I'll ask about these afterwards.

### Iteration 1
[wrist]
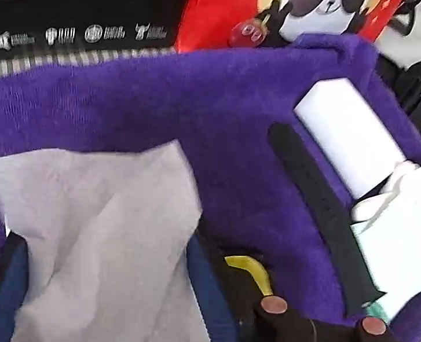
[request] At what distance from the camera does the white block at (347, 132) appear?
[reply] 22.9 cm.

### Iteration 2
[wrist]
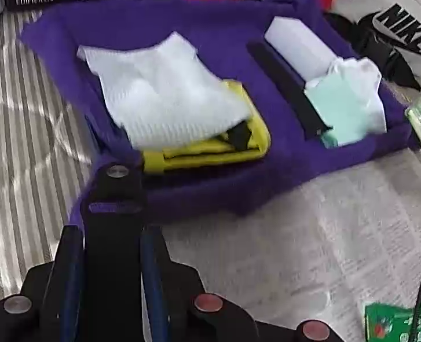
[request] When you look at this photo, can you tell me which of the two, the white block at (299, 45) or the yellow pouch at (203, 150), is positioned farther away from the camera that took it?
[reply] The white block, I'd say.
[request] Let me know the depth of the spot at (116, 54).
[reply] The camera is 26.1 cm from the spot at (116, 54).
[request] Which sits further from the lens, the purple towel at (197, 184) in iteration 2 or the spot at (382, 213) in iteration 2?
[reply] The spot at (382, 213) in iteration 2 is further.
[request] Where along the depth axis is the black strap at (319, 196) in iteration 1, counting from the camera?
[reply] Around 22.1 cm.
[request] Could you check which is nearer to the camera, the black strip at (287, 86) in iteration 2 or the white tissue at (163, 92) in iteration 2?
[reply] The white tissue, I think.
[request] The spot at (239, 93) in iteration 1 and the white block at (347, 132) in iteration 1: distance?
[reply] They're about 7.9 cm apart.
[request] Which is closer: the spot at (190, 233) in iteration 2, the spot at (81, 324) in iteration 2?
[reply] The spot at (81, 324) in iteration 2, by the look of it.
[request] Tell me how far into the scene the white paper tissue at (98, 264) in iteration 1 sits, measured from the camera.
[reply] I'd estimate 11.2 cm.
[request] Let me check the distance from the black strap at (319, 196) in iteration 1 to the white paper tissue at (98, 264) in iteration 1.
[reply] Looks like 15.4 cm.
